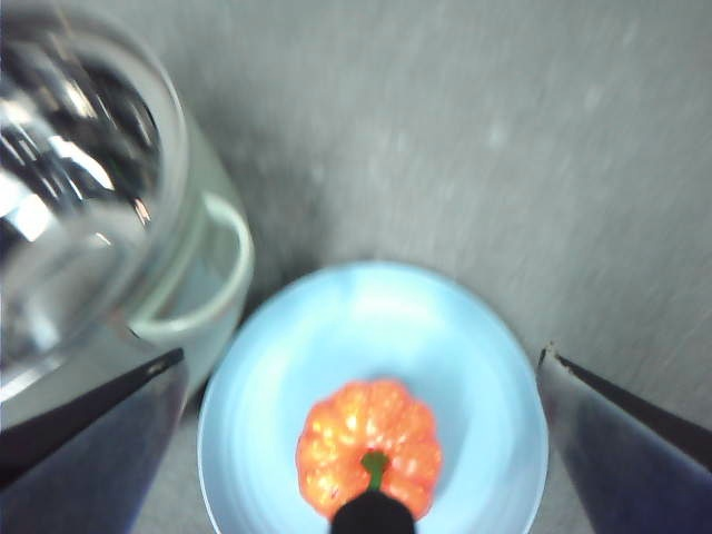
How far does the hand need to go straight ahead to be even with the steamer located at [189, 278]? Roughly is fine.
Close to 4 inches.
How far does the hand need to go straight ahead to be even with the orange pumpkin located at [369, 450]? Roughly is fine.
Close to 3 inches.
How far does the hand need to go straight ahead to be even with the blue plate located at [268, 424]? Roughly is fine.
Close to 6 inches.
how far sideways is the steamer located at [189, 278] from the tool tip
Roughly is fine.
Roughly 3 inches left.
What lateral offset separates the blue plate located at [268, 424] from the gripper's fingertips? Roughly is fine.
It's 2 inches left.
Up or down relative to the camera picture to get the arm pointing at the orange pumpkin located at [369, 450]?
I'd say down.
How much higher or lower than the tool line is the blue plate located at [268, 424], as seen by the wrist camera? Roughly is fine.
Approximately 5 inches down.
